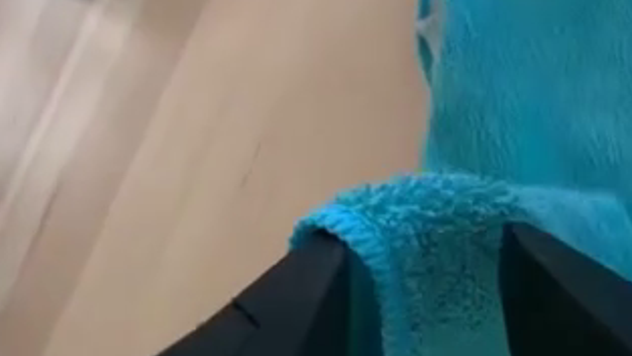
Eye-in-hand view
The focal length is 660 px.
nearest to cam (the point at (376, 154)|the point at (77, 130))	The point at (376, 154).
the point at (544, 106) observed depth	19.9 cm.
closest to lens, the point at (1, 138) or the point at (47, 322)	The point at (47, 322).
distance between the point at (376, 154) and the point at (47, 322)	21.6 cm.
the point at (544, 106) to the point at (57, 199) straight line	28.4 cm.
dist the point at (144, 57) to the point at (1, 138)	13.4 cm.
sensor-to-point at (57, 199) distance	38.0 cm.
